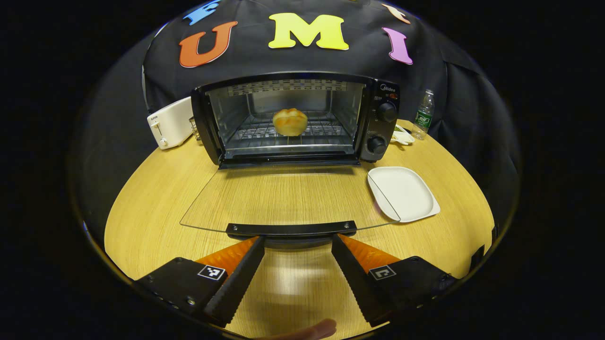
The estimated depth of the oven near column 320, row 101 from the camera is 38.8 centimeters.
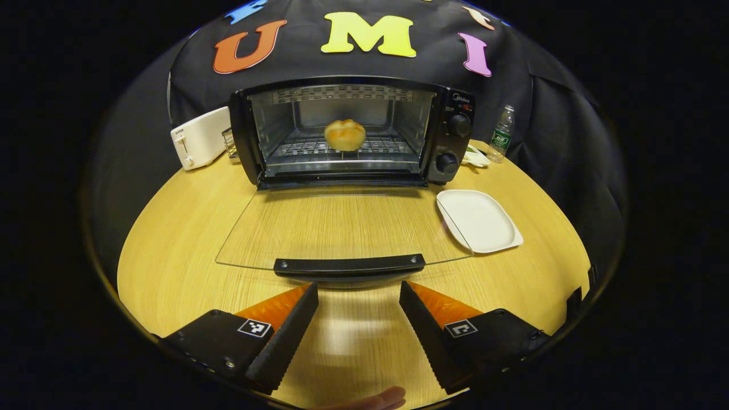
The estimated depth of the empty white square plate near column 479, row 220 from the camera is 23.6 centimeters.
